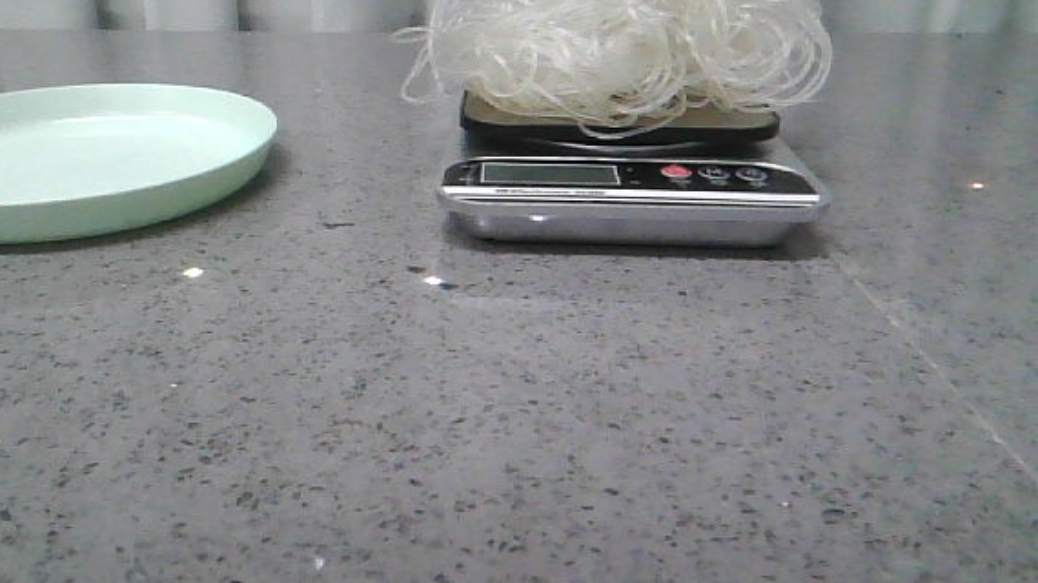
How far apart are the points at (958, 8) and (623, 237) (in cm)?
58.7
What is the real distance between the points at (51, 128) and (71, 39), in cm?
34.1
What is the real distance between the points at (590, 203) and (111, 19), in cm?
63.7
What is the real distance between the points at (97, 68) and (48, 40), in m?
0.04
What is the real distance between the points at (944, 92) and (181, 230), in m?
0.69
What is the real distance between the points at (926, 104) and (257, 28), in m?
0.60
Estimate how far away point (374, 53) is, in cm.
78.6
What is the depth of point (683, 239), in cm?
33.3
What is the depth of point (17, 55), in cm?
77.9
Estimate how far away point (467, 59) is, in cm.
38.3
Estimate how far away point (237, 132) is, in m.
0.47
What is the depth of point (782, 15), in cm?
75.8
